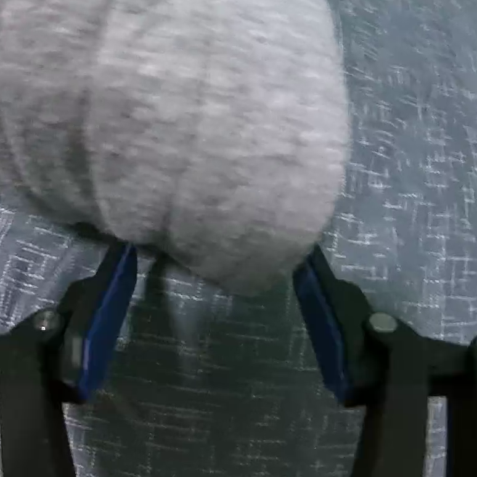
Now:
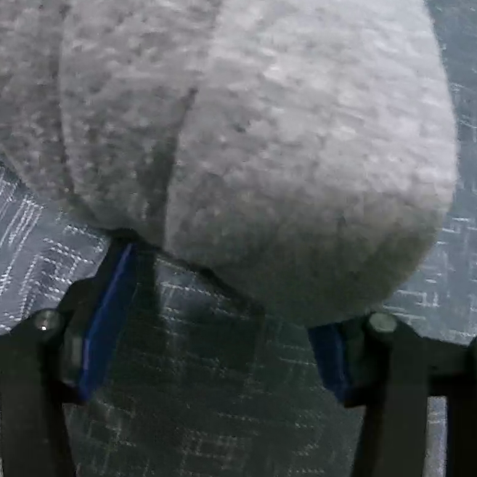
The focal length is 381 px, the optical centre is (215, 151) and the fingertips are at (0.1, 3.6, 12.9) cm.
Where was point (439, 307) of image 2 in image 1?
[390, 280]
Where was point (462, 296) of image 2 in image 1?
[414, 268]
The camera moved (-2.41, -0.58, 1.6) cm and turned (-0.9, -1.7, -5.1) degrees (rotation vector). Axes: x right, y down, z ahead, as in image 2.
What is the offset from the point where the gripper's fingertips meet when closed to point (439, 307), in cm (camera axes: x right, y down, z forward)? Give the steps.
Same point in image 1: (390, 280)
Lens distortion: too large to triangulate
Depth by eye ≈ 15.2 cm
Right of the camera ≈ 11.0 cm
Down from the camera ≈ 7.7 cm
Offset = (right, down, depth) − fingertips = (11.0, 7.7, 15.2) − (0.1, 3.6, 12.9) = (10.9, 4.1, 2.3) cm
If I closed now, would that point be between the fingertips? no
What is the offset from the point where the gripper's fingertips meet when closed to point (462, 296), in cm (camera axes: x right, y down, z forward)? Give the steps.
Same point in image 1: (414, 268)
Lens distortion: too large to triangulate
Depth by eye ≈ 15.4 cm
Right of the camera ≈ 12.6 cm
Down from the camera ≈ 7.4 cm
Offset = (right, down, depth) − fingertips = (12.6, 7.4, 15.4) − (0.1, 3.6, 12.9) = (12.5, 3.8, 2.5) cm
If I closed now, would that point be between the fingertips? no
